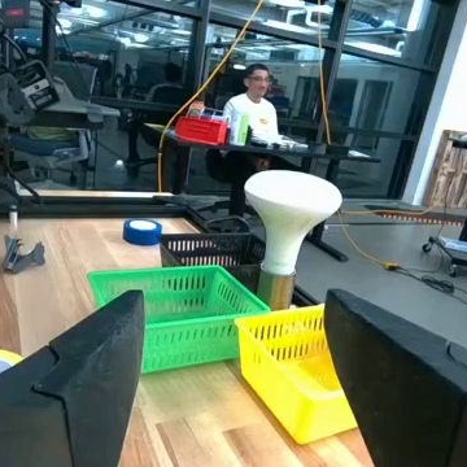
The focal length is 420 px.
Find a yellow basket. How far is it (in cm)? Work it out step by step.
Position in the image: (269, 371)
Endpoints: (274, 313), (311, 440)
Size in the image = √((311 - 274)² + (440 - 313)²) = 132 px
True size ≈ 11.3 cm
Depth = focal length · true size / size in the image = 420 · 11.3 / 132 = 36.0 cm
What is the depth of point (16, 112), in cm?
52.0
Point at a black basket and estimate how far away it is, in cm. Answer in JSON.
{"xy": [228, 251], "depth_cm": 61.8}
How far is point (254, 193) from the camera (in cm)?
38.7
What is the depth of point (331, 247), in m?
3.455
